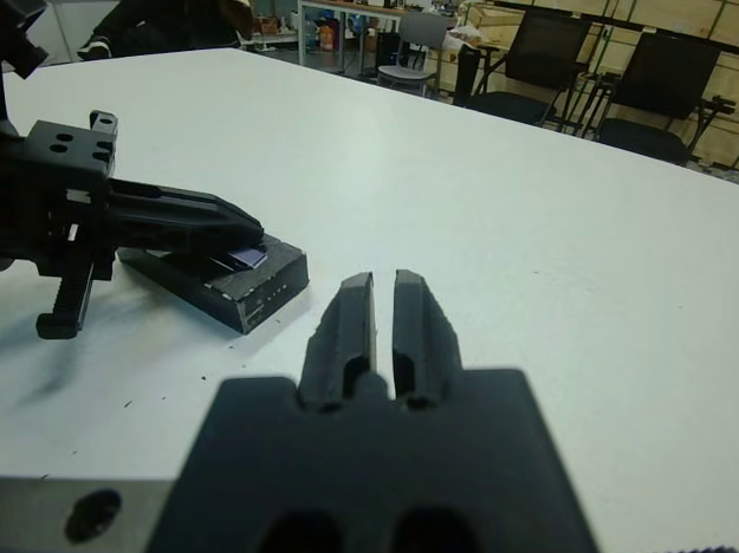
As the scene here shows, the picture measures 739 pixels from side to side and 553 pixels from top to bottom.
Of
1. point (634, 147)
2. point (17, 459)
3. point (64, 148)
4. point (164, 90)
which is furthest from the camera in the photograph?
point (634, 147)

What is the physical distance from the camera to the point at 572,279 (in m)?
0.26

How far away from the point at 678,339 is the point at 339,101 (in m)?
0.56

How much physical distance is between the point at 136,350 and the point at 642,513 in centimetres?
24.3

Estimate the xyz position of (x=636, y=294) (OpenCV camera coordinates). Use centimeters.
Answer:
(19.7, 1.3, 25.0)

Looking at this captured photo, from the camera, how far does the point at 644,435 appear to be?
0.16 m

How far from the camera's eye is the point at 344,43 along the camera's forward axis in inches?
150.72

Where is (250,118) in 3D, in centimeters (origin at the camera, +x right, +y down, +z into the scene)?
(-15.9, -21.0, 48.4)

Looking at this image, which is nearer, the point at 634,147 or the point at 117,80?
the point at 117,80

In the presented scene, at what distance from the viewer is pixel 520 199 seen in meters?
0.36

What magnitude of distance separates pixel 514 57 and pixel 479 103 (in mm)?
491

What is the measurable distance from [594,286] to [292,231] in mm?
231

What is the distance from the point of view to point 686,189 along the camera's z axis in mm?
424

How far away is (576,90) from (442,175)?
2609mm

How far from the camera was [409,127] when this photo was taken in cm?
51.9

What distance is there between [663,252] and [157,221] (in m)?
0.39

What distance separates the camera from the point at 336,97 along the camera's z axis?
0.61 meters

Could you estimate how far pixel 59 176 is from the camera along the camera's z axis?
0.15m

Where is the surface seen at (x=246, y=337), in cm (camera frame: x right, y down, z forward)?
(-6.7, 3.3, 19.1)

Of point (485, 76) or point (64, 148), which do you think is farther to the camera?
point (485, 76)

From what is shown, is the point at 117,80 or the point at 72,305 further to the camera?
the point at 117,80

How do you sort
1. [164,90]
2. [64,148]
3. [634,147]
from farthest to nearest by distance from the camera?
[634,147]
[164,90]
[64,148]

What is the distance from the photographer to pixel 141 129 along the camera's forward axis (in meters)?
0.42
